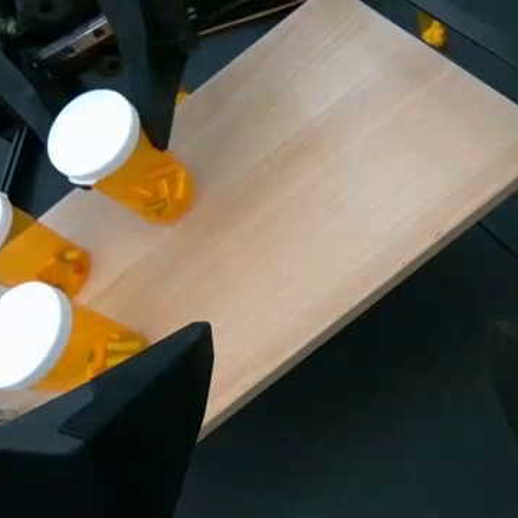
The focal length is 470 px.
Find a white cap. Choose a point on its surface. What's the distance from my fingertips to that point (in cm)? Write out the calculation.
Where the fingertips would meet: pixel (347, 345), depth ≈ 11.0 cm
White cap: pixel (94, 135), depth ≈ 20.6 cm
Forward = object depth - fingertip depth = 20.6 - 11.0 = 9.6 cm
Right of the fingertips ≈ -10.4 cm
Down from the fingertips ≈ -7.6 cm
Total distance = √(forward² + right² + down²) = √(9.6² + (-10.4)² + (-7.6)²) = 16.1 cm
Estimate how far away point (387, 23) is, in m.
0.278
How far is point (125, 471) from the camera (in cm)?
6.7
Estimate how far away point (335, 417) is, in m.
0.342
